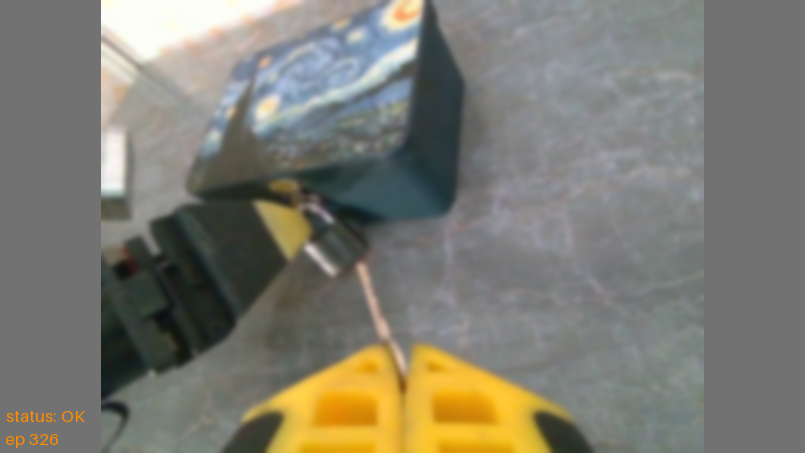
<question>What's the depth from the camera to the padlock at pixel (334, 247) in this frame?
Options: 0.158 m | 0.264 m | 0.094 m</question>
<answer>0.264 m</answer>
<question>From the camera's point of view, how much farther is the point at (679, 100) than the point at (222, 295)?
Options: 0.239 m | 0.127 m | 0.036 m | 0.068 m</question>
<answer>0.036 m</answer>
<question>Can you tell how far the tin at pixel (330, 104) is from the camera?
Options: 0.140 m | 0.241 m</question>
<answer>0.241 m</answer>
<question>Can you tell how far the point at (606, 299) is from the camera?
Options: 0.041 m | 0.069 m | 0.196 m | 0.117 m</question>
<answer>0.196 m</answer>
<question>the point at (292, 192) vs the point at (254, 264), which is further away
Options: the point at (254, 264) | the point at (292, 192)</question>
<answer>the point at (292, 192)</answer>
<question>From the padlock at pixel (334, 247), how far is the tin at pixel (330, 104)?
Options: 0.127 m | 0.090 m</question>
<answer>0.090 m</answer>
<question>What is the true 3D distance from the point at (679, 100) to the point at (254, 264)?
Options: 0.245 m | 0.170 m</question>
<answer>0.245 m</answer>
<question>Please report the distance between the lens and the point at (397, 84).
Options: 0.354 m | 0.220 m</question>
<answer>0.220 m</answer>
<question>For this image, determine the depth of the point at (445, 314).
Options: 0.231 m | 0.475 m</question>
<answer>0.231 m</answer>
